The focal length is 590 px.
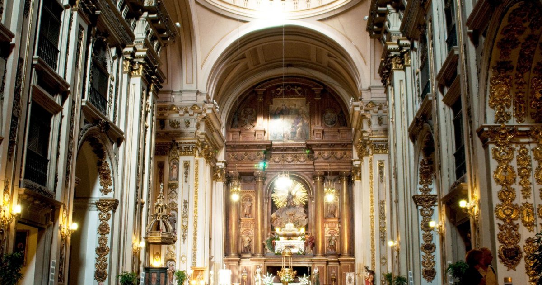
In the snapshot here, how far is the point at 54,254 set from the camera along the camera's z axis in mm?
12648

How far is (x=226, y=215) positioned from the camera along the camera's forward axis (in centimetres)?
3275

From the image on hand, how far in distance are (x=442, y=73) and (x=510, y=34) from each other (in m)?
2.91

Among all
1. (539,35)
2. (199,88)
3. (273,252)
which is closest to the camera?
(539,35)

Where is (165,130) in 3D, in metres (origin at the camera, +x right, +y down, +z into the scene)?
(-4.53, -0.50, 25.58)

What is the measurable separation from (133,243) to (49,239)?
445 cm

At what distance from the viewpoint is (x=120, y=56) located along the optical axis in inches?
672

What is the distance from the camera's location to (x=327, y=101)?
113ft

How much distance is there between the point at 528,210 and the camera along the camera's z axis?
9961 mm

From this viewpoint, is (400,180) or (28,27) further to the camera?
(400,180)

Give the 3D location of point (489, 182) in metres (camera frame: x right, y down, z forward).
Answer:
(3.72, 0.68, 10.10)

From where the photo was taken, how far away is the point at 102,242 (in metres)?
15.9

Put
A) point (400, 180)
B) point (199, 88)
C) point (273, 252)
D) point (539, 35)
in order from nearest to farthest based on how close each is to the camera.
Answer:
point (539, 35) → point (400, 180) → point (199, 88) → point (273, 252)

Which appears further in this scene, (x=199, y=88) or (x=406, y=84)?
(x=199, y=88)

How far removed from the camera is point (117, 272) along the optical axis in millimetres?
15930

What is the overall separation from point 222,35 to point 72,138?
48.0ft

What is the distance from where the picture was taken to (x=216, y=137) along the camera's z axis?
2941 cm

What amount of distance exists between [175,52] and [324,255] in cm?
1354

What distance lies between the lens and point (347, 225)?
32312 millimetres

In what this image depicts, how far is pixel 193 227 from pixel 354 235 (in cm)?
1029

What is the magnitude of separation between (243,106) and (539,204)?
25.5 meters

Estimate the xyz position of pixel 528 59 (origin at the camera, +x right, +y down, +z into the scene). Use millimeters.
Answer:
(4455, -1428, 10266)
